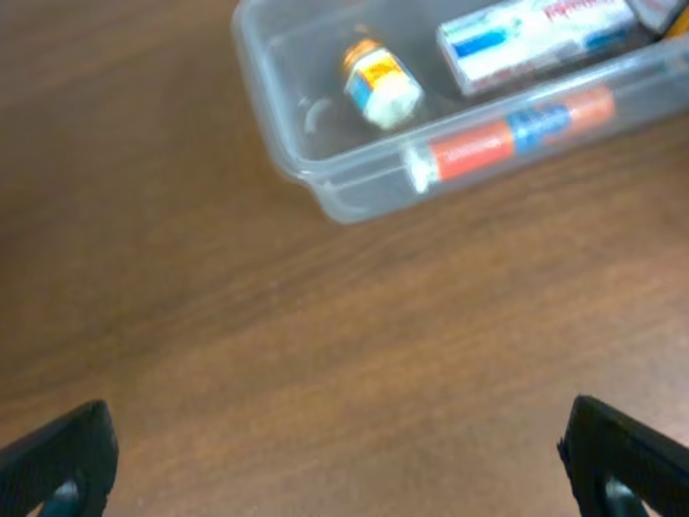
<question>Check whether the end effector's approach axis comes within 4 cm of the container at pixel x=316, y=188. Write 1 for yes and 0 for no.</question>
<answer>1</answer>
